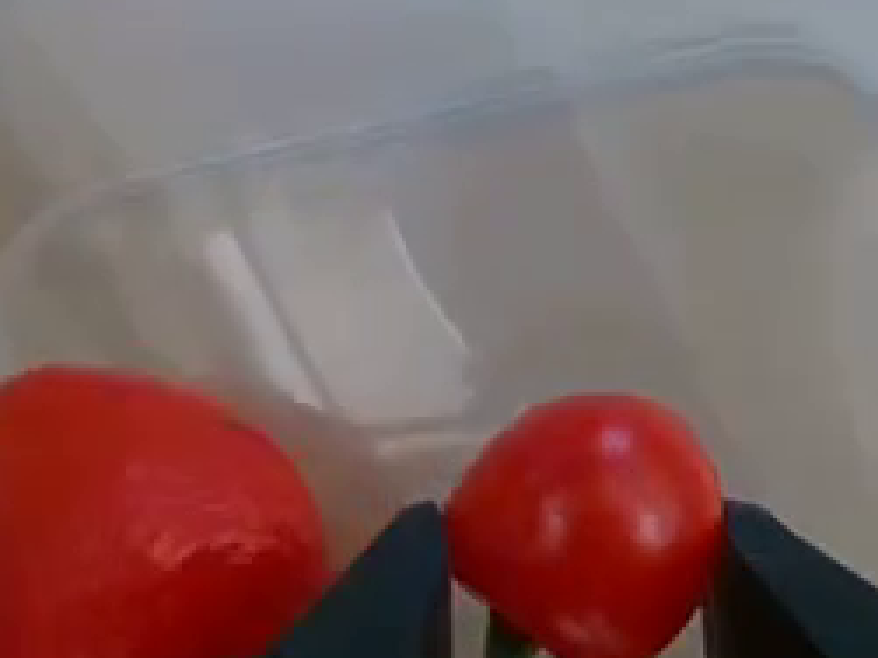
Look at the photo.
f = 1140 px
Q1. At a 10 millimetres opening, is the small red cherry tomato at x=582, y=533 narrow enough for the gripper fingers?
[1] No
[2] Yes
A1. [1] No

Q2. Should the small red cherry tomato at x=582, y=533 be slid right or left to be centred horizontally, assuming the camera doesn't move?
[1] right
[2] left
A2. [2] left

